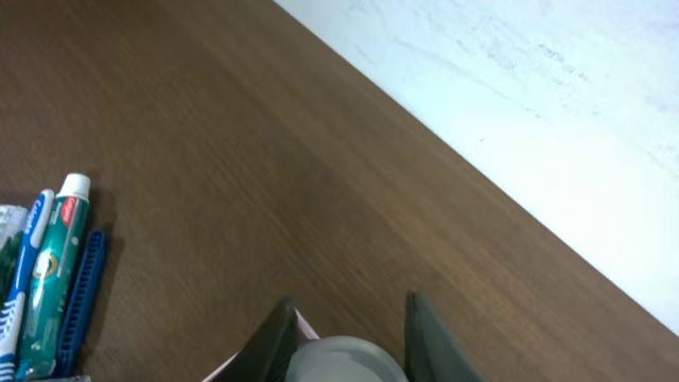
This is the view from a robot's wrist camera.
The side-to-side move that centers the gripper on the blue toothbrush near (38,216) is 21.4 cm to the left.
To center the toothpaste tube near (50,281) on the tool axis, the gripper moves 19.3 cm to the left and 8.0 cm down.
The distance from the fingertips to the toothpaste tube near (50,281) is 23.6 cm.
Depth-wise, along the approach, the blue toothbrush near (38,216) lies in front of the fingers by 14.0 cm.
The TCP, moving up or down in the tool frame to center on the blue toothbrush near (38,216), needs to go 4.8 cm down.
